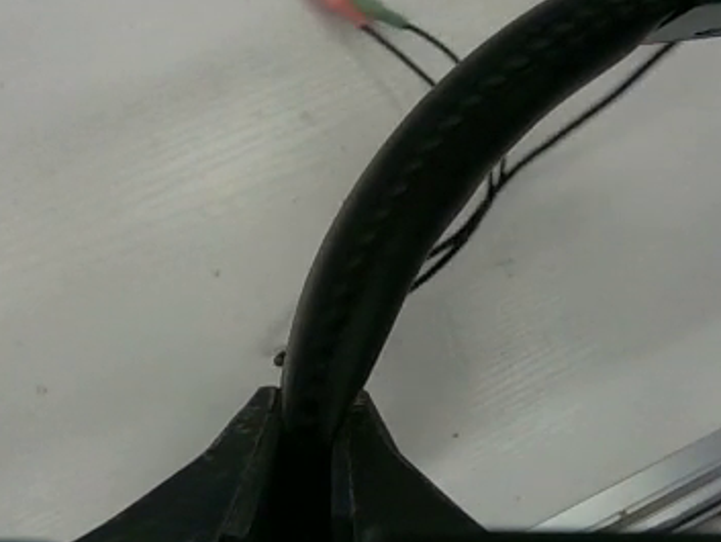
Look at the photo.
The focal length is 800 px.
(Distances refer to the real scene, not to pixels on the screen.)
Operator: Please give distance of the spot at (x=168, y=426) from the spot at (x=74, y=369).
Robot: Estimated: 1.8 inches.
Operator: Okay, how far behind the arched headband near (x=399, y=195) does the spot at (x=74, y=369) sit?
Robot: About 8.6 inches.
Operator: Under 7 inches from the camera, the spot at (x=107, y=176)?
Robot: No
Operator: The spot at (x=45, y=500) is how far from the arched headband near (x=399, y=195)?
Robot: It's about 10.7 inches.
Operator: Out of the spot at (x=315, y=399) and the spot at (x=295, y=133), which one is the farther away?
Robot: Probably the spot at (x=295, y=133).
Operator: What distance is the spot at (x=168, y=426) from the camera at?
Robot: About 12.9 inches from the camera.
